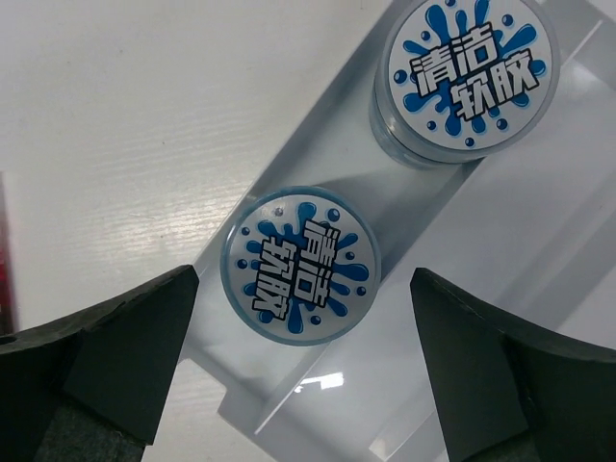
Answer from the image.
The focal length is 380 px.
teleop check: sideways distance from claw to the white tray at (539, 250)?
12.9 cm right
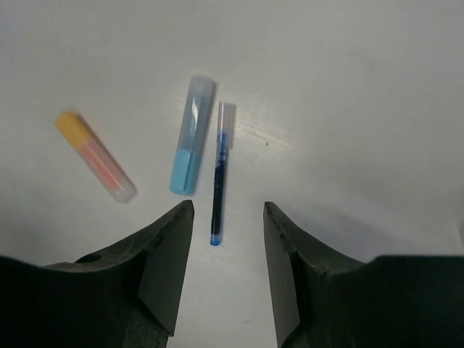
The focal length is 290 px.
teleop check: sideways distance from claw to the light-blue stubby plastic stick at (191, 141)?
4.2 cm left
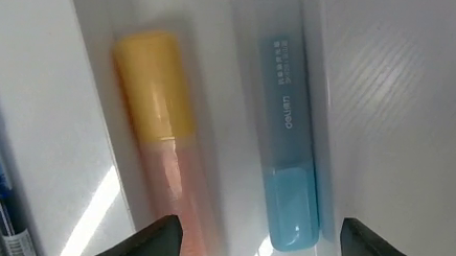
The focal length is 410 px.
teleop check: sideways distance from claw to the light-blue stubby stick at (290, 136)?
1.2 cm right
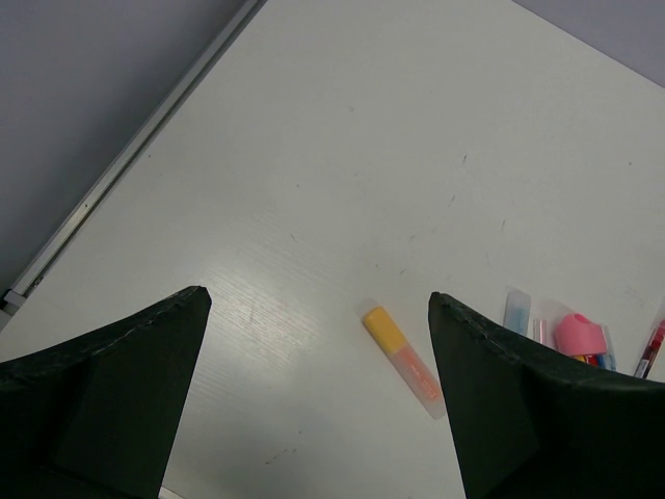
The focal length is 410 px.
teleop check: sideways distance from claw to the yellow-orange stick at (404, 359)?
7.2 cm right
